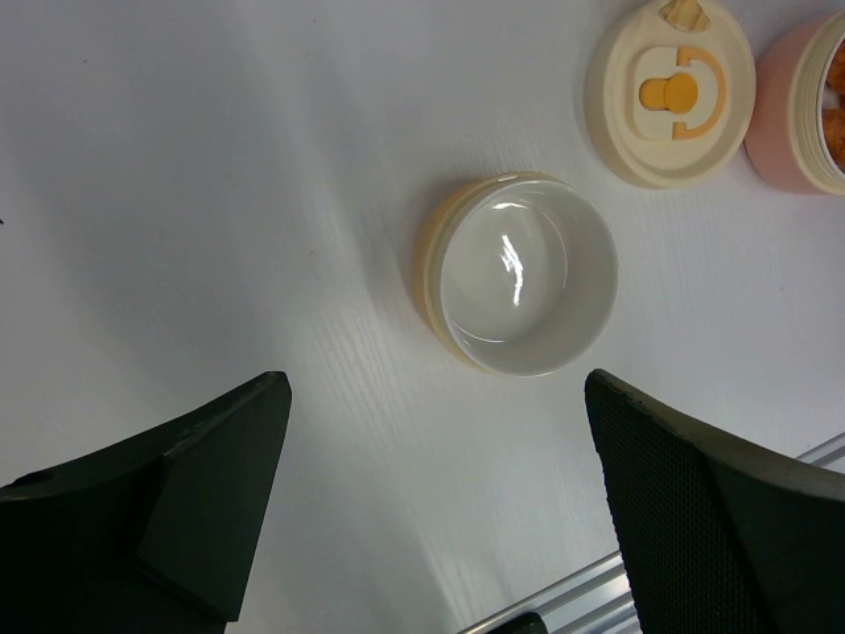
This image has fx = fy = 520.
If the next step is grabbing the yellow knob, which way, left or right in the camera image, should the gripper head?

right

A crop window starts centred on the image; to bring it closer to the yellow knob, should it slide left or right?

right

